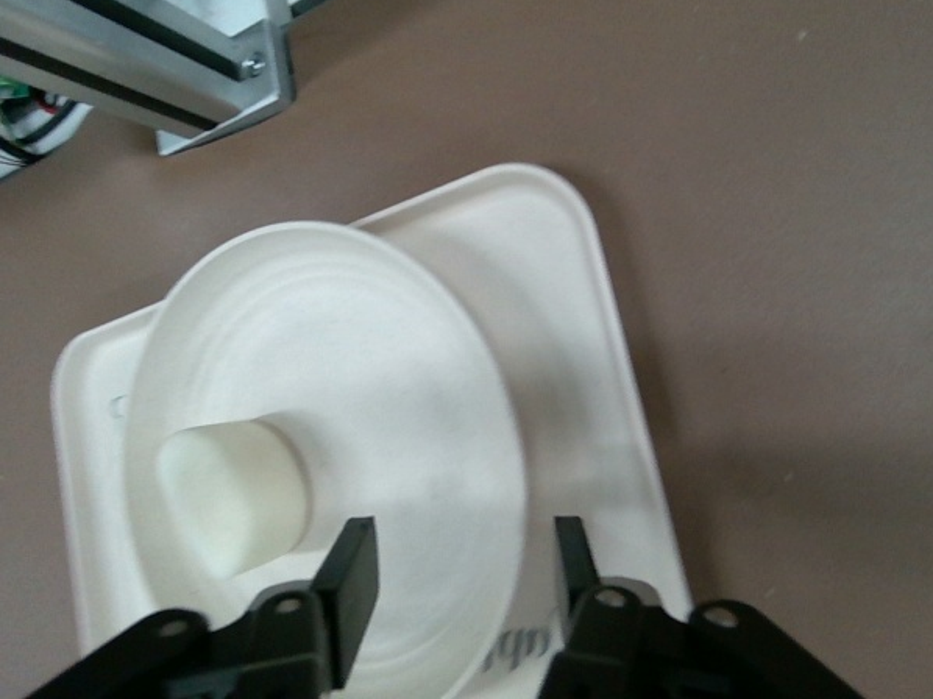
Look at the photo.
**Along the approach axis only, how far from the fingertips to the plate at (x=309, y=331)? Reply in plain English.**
107 mm in the pointing direction.

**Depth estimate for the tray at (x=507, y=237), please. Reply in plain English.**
Around 226 mm.

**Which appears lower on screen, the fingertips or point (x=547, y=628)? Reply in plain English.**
In the picture, point (x=547, y=628) appears lower than the fingertips.

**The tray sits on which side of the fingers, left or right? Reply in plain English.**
It's right for the tray.

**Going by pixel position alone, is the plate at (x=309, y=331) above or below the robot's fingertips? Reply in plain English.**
In the shot, the plate at (x=309, y=331) is above the robot's fingertips.

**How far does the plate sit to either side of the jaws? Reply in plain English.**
73 mm to the left, approximately.

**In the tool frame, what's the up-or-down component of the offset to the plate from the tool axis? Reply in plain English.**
Around 46 mm up, I think.

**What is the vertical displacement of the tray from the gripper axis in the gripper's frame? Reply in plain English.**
Go 85 mm up.

